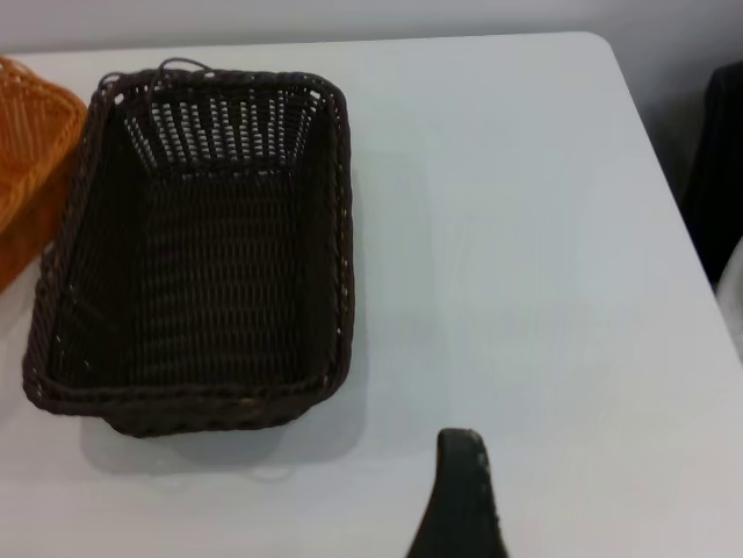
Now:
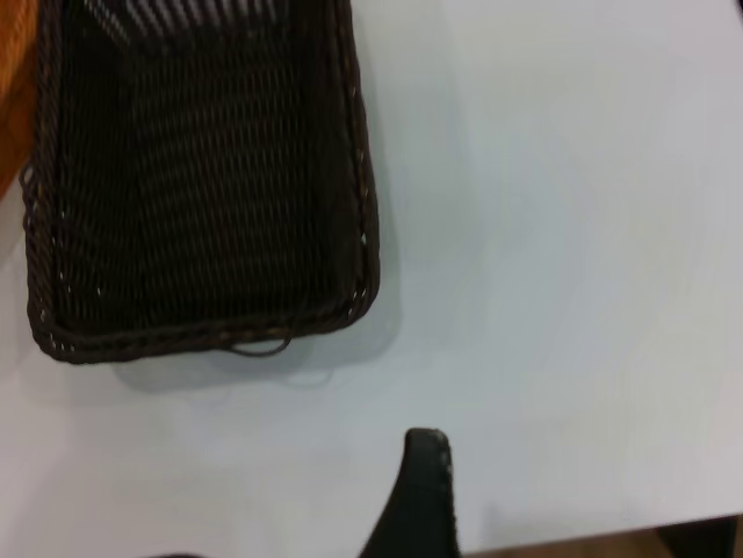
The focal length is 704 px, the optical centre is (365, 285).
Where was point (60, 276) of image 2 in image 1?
[58, 339]
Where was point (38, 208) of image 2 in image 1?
[52, 276]
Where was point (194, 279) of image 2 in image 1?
[176, 368]
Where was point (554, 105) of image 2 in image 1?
[516, 256]
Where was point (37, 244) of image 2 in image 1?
[44, 306]
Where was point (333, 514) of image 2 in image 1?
out of view
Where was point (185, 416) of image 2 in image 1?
[143, 497]
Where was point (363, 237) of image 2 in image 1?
[339, 330]
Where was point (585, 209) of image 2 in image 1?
[540, 345]
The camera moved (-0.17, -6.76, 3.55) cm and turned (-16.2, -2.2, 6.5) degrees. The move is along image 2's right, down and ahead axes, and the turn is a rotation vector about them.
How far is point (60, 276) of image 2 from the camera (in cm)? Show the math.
Same point in image 1: (58, 339)
Lens distortion: small
Corrected for the turn = (58, 339) rotated by (16.2, 2.2, -6.5) degrees = (83, 172)
Disparity in y = 172 - 276 = -104 px
Pixels from centre = 172 - 285 = -113 px
Depth = (focal length * move down - pixels from centre * move ahead) / disparity = (704 * (-6.76) - (-113) * 3.55) / (-104) = (-4759.04 - (-401.15)) / (-104) = -4357.89 / (-104) = 41.9 cm
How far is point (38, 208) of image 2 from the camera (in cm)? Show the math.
Same point in image 1: (52, 276)
Lens distortion: small
Corrected for the turn = (52, 276) rotated by (16.2, 2.2, -6.5) degrees = (63, 109)
Disparity in y = 109 - 208 = -99 px
Pixels from centre = 109 - 285 = -176 px
Depth = (focal length * move down - pixels from centre * move ahead) / disparity = (704 * (-6.76) - (-176) * 3.55) / (-99) = (-4759.04 - (-624.8)) / (-99) = -4134.24 / (-99) = 41.8 cm
